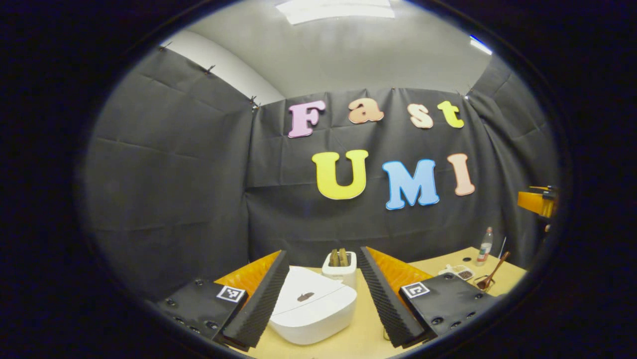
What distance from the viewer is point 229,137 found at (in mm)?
1024

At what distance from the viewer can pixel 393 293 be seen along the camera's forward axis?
64 millimetres

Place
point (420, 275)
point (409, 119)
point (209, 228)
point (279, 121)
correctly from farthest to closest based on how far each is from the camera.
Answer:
point (279, 121), point (409, 119), point (209, 228), point (420, 275)

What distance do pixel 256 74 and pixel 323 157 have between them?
8.530 ft

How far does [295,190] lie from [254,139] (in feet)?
2.171

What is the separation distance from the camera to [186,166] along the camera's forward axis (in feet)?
2.144

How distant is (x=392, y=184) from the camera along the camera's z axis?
2.841ft

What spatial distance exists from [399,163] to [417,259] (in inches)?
26.72

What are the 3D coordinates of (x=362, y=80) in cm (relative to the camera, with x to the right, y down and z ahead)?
(72.2, -193.4, 209.5)

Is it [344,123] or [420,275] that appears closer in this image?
[420,275]

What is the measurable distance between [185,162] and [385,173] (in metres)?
1.165

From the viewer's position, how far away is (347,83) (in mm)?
2252

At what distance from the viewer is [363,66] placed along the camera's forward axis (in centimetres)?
177.0

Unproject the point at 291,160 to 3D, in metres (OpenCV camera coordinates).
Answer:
(-0.188, -0.162, 1.078)

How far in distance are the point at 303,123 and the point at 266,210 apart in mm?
762

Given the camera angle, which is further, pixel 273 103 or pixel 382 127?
pixel 273 103

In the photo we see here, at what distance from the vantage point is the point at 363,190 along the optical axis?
90.1 cm

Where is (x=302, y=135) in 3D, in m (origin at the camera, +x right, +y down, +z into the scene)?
(-0.118, -0.379, 1.105)

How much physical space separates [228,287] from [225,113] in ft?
4.272

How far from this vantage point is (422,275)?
0.247 feet

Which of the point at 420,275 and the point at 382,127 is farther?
the point at 382,127

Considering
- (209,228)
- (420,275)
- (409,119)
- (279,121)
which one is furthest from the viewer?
(279,121)

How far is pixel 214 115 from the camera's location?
855 millimetres
